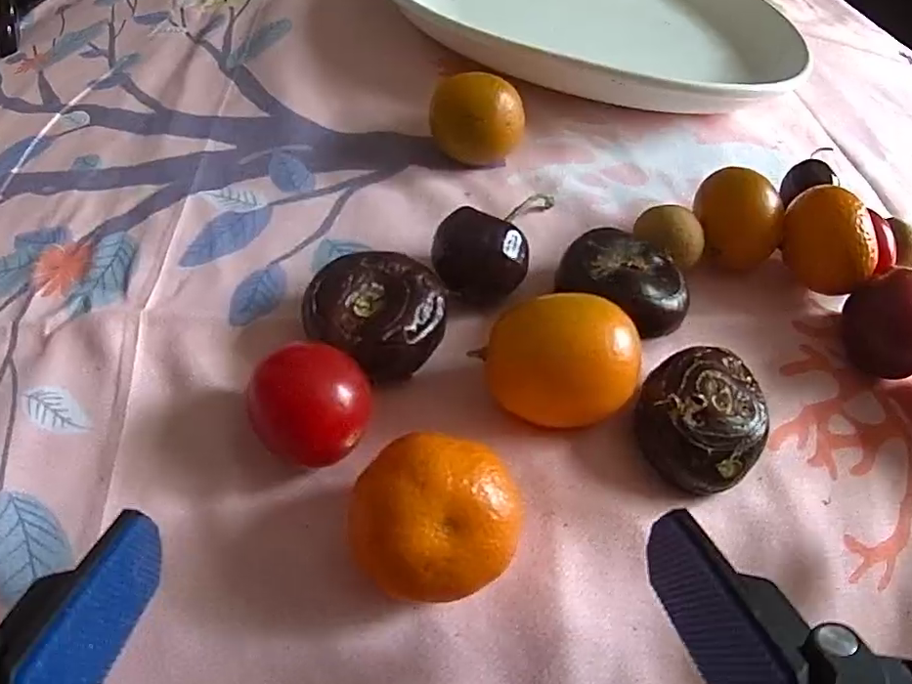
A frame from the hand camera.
If the gripper picked up the cherry tomato at column 306, row 398, would it bring it closer to the camera or farther from the camera to place it at the white plate at column 584, row 10?
A) farther B) closer
A

Quick check: is the orange fruit at column 437, row 504 less than 2.1 cm wide?
A) Yes B) No
B

What horizontal direction, left or right, takes the white plate at column 584, row 10 to the orange fruit at column 437, row 504 in this picture?
A) right B) left
B

Is the cherry tomato at column 306, row 398 less than 4.9 cm wide?
A) No B) Yes
B

To put the small orange at column 828, row 235 at the orange fruit at column 437, row 504, which way in the frame must it move? Choose up or down.
A) up B) down
B

in terms of distance from the camera, is the small orange at column 828, row 235 farther or closer than the white plate at column 584, row 10?
A) farther B) closer
B

